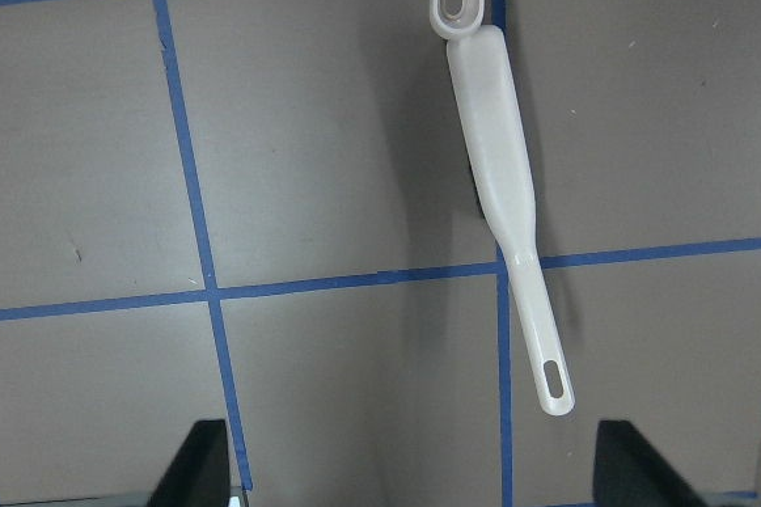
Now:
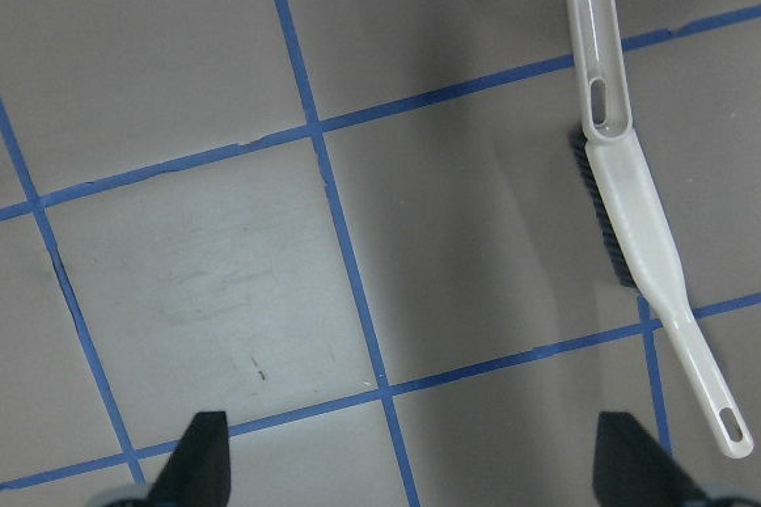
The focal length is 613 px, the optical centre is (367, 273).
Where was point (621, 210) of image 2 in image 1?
[474, 125]
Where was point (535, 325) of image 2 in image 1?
[382, 247]
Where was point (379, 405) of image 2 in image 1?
[205, 307]
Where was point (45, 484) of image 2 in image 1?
out of view
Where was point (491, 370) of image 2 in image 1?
[330, 288]
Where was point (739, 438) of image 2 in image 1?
[559, 394]
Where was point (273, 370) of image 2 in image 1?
[91, 251]
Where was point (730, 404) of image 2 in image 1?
[558, 357]
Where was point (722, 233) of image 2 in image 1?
[598, 178]
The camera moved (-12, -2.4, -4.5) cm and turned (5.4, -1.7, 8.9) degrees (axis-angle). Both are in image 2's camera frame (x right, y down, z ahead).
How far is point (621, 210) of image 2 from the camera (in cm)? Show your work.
Match in image 1: (474, 125)
Lens distortion: small
Without the rotation = (474, 125) rotated by (-5.4, 1.7, -8.9) degrees = (471, 168)
Disparity in x = 471 - 621 = -150 px
Pixels from centre = 471 - 367 = 104 px
Depth = (focal length * move right - pixels from centre * move ahead) / disparity = (613 * (-12) - 104 * (-4.5)) / (-150) = (-7356 - (-468)) / (-150) = -6888 / (-150) = 45.9 cm
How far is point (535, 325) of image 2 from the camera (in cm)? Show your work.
Match in image 1: (382, 247)
Lens distortion: small
Without the rotation = (382, 247) rotated by (-5.4, 1.7, -8.9) degrees = (400, 301)
Disparity in x = 400 - 535 = -135 px
Pixels from centre = 400 - 367 = 33 px
Depth = (focal length * move right - pixels from centre * move ahead) / disparity = (613 * (-12) - 33 * (-4.5)) / (-135) = (-7356 - (-148.5)) / (-135) = -7207.5 / (-135) = 53.4 cm
